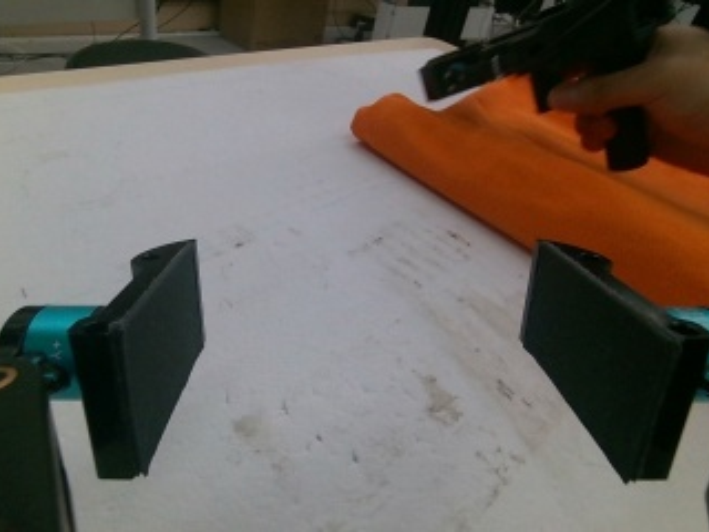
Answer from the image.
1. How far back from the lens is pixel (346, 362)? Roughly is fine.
The distance between the camera and pixel (346, 362) comes out to 196 mm.
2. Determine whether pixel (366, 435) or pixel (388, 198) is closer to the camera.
Of pixel (366, 435) and pixel (388, 198), the lower depth value goes to pixel (366, 435).
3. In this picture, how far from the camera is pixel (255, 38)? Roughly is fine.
Seen from the camera, pixel (255, 38) lies at a depth of 2356 mm.
